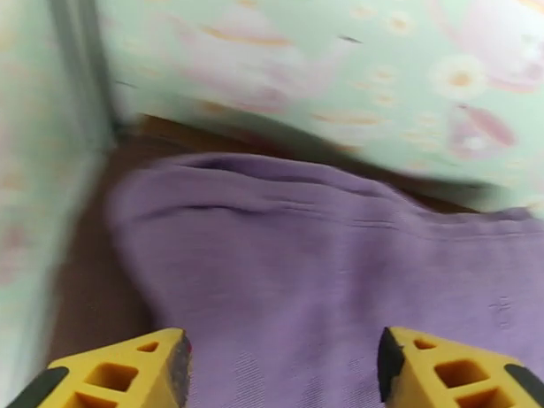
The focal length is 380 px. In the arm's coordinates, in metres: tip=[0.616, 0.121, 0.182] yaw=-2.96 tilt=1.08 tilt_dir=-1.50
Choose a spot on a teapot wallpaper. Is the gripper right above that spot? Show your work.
Teapot wallpaper: at (455, 26)
Going straight down, the gripper lands at: (258, 358)
Error right in the picture: about 0.094 m
Error up in the picture: about 0.157 m
Picture right, in the arm's axes = (cos(yaw), sin(yaw)) = (cos(-2.96), sin(-2.96)) = (-0.984, -0.181)
Picture up, in the arm's axes = (-sin(yaw), cos(yaw)) = (0.181, -0.984)
Move = error right * picture right + error up * picture up = 0.094 * (-0.984, -0.181) + 0.157 * (0.181, -0.984) = (-0.064, -0.172) m
Goal = tip + move = (0.616, 0.121) + (-0.064, -0.172) = (0.552, -0.051) m
Distance to move = sqrt((-0.064)^2 + (-0.172)^2) = 0.184 m
Lined up (within 0.02 m)? 0.184 >= 0.02, so no
